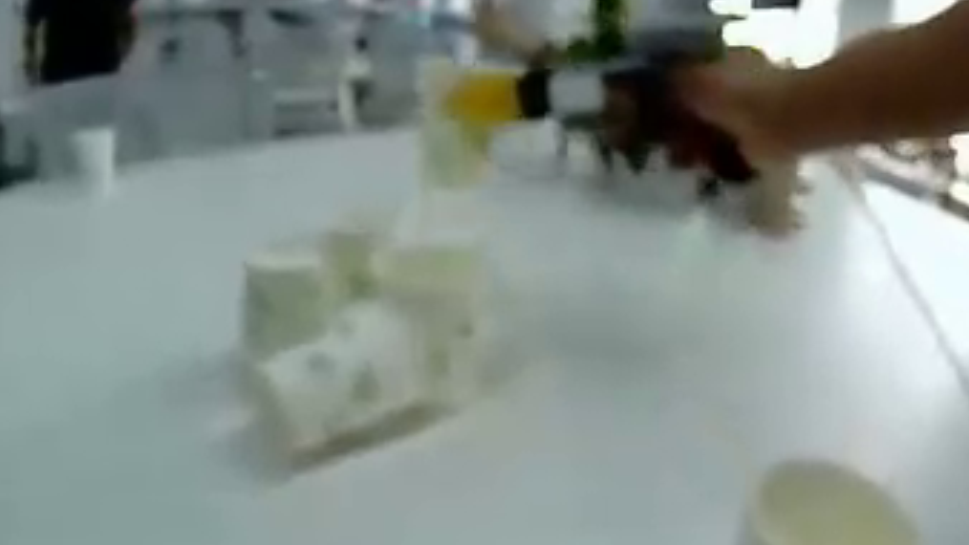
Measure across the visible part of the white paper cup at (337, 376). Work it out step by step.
True span ≈ 5.7 cm
Edge pixels: (319, 335), (363, 432)
Span in the image = √((363 − 319)² + (432 − 335)²) = 107 px
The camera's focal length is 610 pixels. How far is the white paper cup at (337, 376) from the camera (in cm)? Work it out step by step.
Distance = focal length × true span ÷ span in the image = 610 × 5.7 ÷ 107 = 32.5 cm
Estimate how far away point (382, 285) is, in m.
0.34
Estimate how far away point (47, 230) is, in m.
0.63
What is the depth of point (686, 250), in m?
0.69
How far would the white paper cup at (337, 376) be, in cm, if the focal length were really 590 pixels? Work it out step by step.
Distance = focal length × true span ÷ span in the image = 590 × 5.7 ÷ 107 = 31.4 cm
